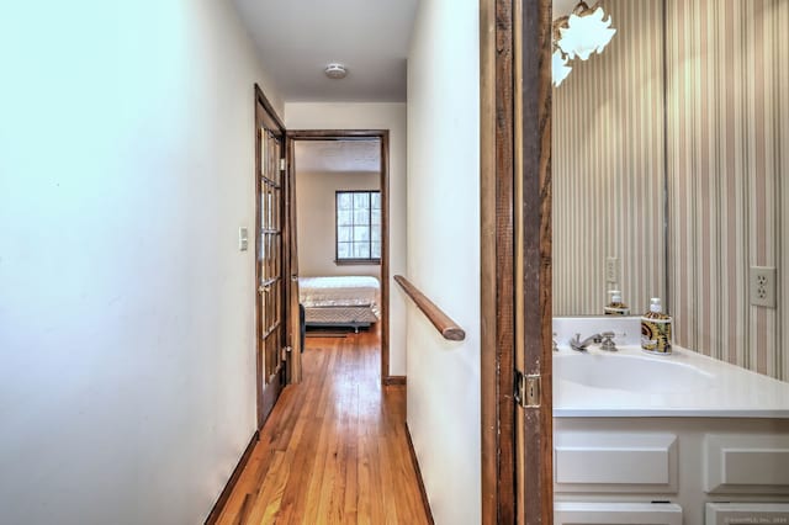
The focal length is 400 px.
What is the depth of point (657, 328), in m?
1.413
